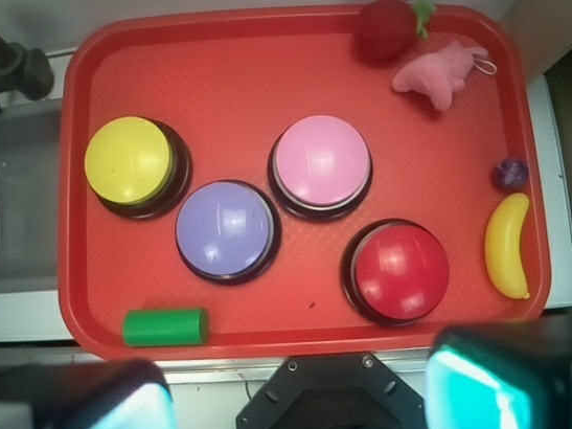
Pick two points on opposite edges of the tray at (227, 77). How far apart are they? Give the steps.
True span ≈ 40.6 cm
Opposite edges: (61, 192), (536, 170)
Span in pixels = √((536 - 61)² + (192 - 170)²) = 476 px
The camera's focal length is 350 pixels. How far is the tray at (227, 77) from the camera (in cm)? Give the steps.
Distance from the camera = focal length × true span / span in pixels = 350 × 40.6 / 476 = 29.9 cm
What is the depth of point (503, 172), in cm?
28.5
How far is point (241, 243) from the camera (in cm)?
25.7
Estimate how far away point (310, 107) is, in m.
0.30
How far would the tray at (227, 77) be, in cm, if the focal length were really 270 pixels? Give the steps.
Distance from the camera = focal length × true span / span in pixels = 270 × 40.6 / 476 = 23.0 cm
